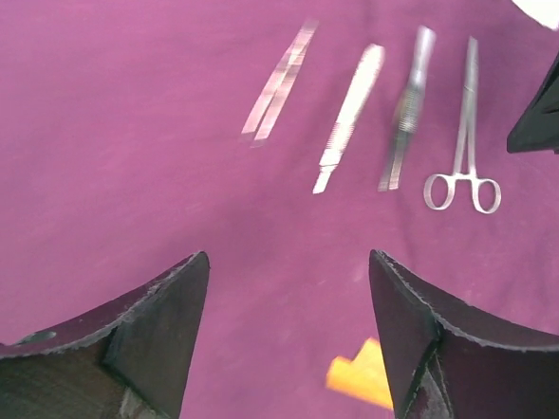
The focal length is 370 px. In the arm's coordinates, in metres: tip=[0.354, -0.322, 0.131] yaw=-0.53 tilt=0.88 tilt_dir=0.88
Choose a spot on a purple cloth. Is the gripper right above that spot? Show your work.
Purple cloth: pixel (136, 68)
Going straight down, the gripper lands at: (263, 233)
Offset right in the image ≈ -0.085 m
Offset up in the image ≈ 0.108 m
Image right, in the arm's axes = (cos(yaw), sin(yaw)) = (cos(-0.53), sin(-0.53)) = (0.863, -0.506)
Image up, in the arm's axes = (-sin(yaw), cos(yaw)) = (0.506, 0.863)
Move = offset right · image right + offset up · image up = -0.085 · (0.863, -0.506) + 0.108 · (0.506, 0.863) = (-0.019, 0.136) m
Goal = tip + move = (0.354, -0.322) + (-0.019, 0.136) = (0.335, -0.186) m
Length of the move = √((-0.019)² + 0.136²) = 0.137 m
Lined up (within 0.02 m)? 0.137 ≥ 0.02, so no
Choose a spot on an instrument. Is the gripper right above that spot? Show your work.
Instrument: pixel (410, 106)
Going straight down, the gripper lands at: (263, 233)
Offset right in the image ≈ 0.111 m
Offset up in the image ≈ 0.096 m
Image right, in the arm's axes = (cos(yaw), sin(yaw)) = (cos(-0.53), sin(-0.53)) = (0.863, -0.506)
Image up, in the arm's axes = (-sin(yaw), cos(yaw)) = (0.506, 0.863)
Move = offset right · image right + offset up · image up = 0.111 · (0.863, -0.506) + 0.096 · (0.506, 0.863) = (0.144, 0.027) m
Goal = tip + move = (0.354, -0.322) + (0.144, 0.027) = (0.498, -0.295) m
Length of the move = √(0.144² + 0.027²) = 0.147 m
Lined up (within 0.02 m)? 0.147 ≥ 0.02, so no
